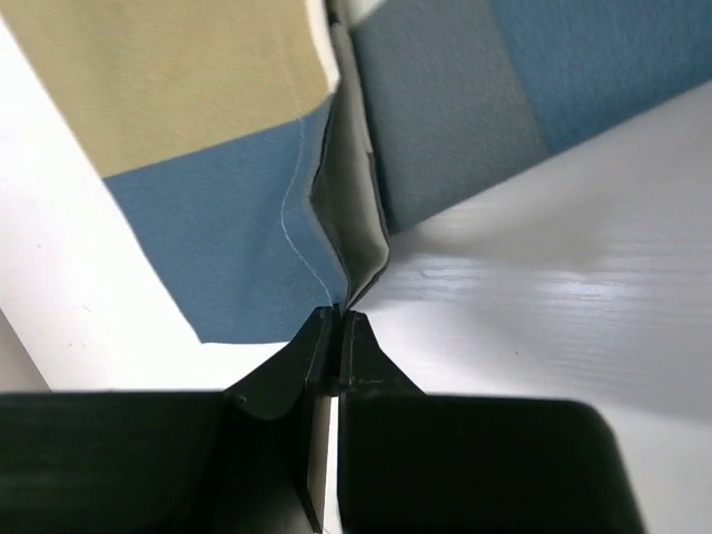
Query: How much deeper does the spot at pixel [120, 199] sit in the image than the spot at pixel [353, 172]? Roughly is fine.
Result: About 3 inches further away.
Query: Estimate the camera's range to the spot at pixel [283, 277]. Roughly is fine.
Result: Estimated at 8 inches.
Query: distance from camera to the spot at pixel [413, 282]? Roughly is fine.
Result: Looks like 7 inches.
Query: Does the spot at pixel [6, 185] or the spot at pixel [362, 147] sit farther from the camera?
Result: The spot at pixel [6, 185].
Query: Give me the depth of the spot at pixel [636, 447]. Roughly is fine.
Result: Somewhere near 6 inches.
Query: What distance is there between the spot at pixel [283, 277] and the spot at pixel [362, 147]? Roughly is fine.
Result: Estimated: 3 inches.
